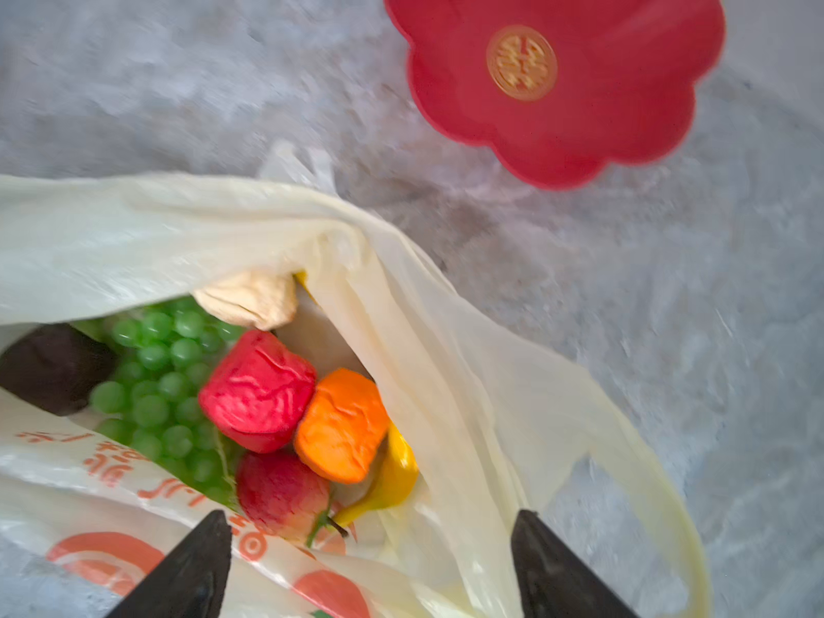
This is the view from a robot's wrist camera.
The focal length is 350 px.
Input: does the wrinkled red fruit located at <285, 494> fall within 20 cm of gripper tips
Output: Yes.
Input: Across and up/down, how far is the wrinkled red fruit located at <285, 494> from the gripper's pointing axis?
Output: Left by 5.4 cm and down by 10.0 cm.
